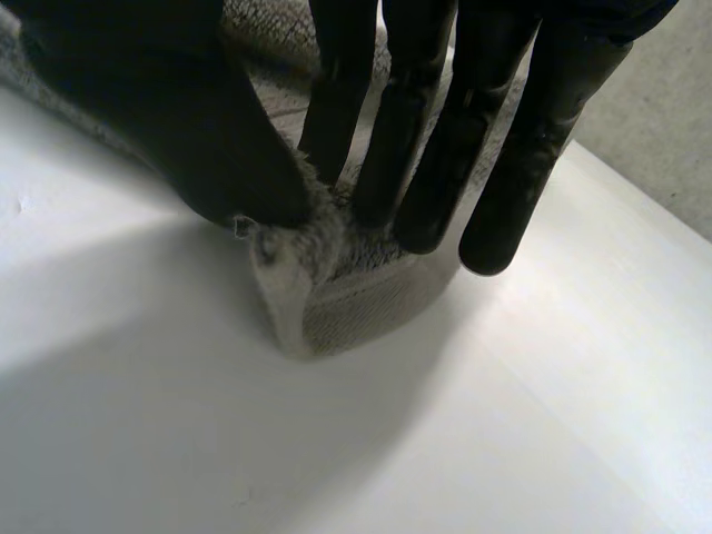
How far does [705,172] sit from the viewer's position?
0.530 metres

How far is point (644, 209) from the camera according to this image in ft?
1.647

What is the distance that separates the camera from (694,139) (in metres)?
0.528

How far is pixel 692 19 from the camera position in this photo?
1.640ft

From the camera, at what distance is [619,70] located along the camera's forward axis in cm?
55.2

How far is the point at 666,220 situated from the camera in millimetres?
511

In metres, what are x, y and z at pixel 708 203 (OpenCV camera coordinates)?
(0.440, -0.075, 0.537)

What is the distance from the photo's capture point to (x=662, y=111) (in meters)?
0.538

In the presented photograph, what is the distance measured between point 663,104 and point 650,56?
0.198 ft

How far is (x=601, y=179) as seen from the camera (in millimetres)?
521

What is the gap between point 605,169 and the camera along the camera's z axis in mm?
559

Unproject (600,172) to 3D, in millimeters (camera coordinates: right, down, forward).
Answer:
(307, -112, 538)

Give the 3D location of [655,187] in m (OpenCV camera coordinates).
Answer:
(0.394, -0.098, 0.563)
